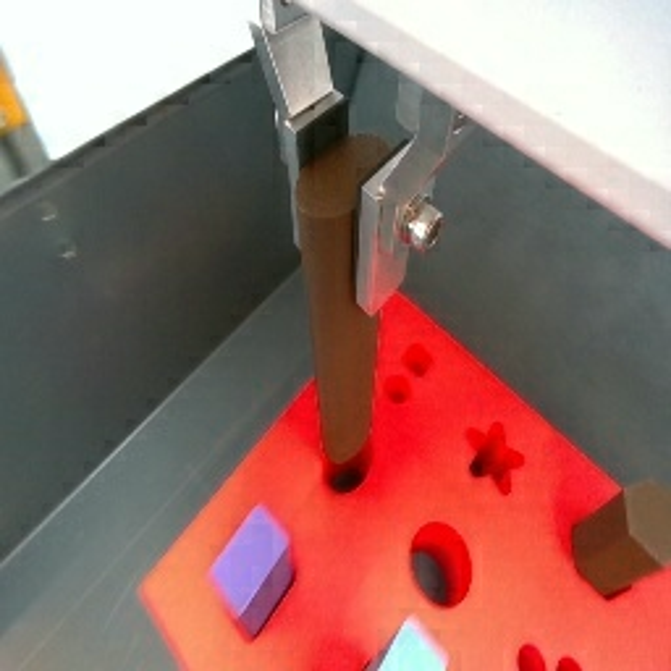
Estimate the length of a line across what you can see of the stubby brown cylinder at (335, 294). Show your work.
Physical span ≈ 13.4 cm
Edges: (327, 454), (343, 140)
Span in the image = √((343 - 327)² + (454 - 140)²) = 314 px
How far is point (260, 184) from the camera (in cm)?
33.5
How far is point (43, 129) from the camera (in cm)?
27.0
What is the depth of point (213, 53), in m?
0.310
